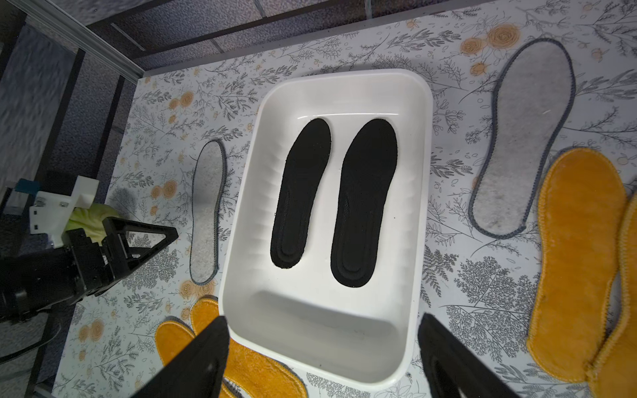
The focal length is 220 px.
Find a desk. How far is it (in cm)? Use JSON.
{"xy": [482, 276], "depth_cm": 27.2}
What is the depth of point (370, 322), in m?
0.300
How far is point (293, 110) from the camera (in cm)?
37.8
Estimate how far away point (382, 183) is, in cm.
32.2
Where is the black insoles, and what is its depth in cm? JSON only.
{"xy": [304, 193], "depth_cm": 35.5}
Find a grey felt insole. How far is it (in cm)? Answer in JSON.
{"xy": [524, 138], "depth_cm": 28.5}
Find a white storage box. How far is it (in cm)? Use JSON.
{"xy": [423, 206], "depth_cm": 24.3}
